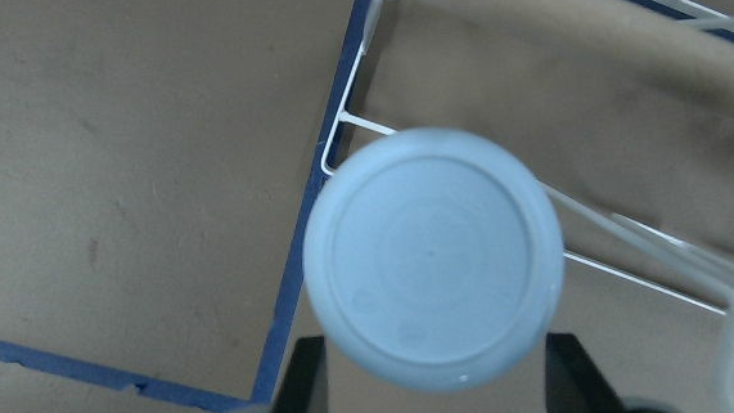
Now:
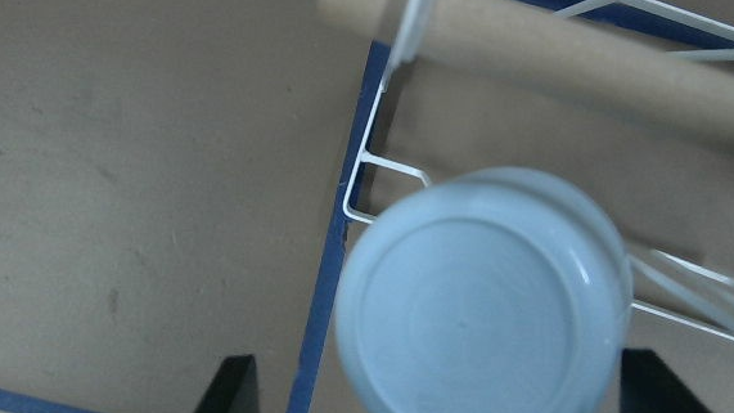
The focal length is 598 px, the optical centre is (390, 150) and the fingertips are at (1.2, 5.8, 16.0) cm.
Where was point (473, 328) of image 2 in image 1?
[441, 256]
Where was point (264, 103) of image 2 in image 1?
[246, 62]
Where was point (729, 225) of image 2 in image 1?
[686, 194]
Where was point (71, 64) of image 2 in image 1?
[55, 16]
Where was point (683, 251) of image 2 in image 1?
[642, 216]
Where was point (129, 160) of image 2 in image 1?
[111, 112]
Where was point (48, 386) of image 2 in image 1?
[25, 333]
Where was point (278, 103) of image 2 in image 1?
[260, 62]
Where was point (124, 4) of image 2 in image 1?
out of view
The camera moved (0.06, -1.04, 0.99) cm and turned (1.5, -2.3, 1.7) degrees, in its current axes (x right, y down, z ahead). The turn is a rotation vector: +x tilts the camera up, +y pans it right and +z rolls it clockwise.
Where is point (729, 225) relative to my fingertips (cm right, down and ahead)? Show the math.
Match in image 1: (686, 194)
Lens distortion: small
Corrected for the turn = (686, 194) rotated by (-1.5, 2.3, -1.7) degrees = (719, 201)
Disparity in y = 201 - 225 = -24 px
Pixels from centre = 201 - 150 = 51 px
Depth = (focal length × move down - pixels from centre × move ahead) / disparity = (598 × (-1.04) - 51 × 0.99) / (-24) = (-621.92 - 50.49) / (-24) = -672.41 / (-24) = 28.0 cm
Right of the camera = (x - centre x) × depth / focal length = (729 - 390) × 28.0 / 598 = 15.9 cm
Down from the camera = (y - centre y) × depth / focal length = (225 - 150) × 28.0 / 598 = 3.5 cm
Offset = (right, down, depth) - fingertips = (15.9, 3.5, 28.0) - (1.2, 5.8, 16.0) = (14.7, -2.3, 12.0) cm
Would the fingertips close on that exact spot? no
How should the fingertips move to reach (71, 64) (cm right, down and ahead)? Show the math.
Match in image 1: (55, 16)
Lens distortion: small
Corrected for the turn = (55, 16) rotated by (-1.5, 2.3, -1.7) degrees = (84, 44)
Disparity in y = 44 - 64 = -20 px
Pixels from centre = 44 - 150 = -106 px
Depth = (focal length × move down - pixels from centre × move ahead) / disparity = (598 × (-1.04) - (-106) × 0.99) / (-20) = (-621.92 - (-104.94)) / (-20) = -516.98 / (-20) = 25.8 cm
Right of the camera = (x - centre x) × depth / focal length = (71 - 390) × 25.8 / 598 = -13.8 cm
Down from the camera = (y - centre y) × depth / focal length = (64 - 150) × 25.8 / 598 = -3.7 cm
Offset = (right, down, depth) - fingertips = (-13.8, -3.7, 25.8) - (1.2, 5.8, 16.0) = (-15.0, -9.5, 9.8) cm
Would the fingertips close on that exact spot? no
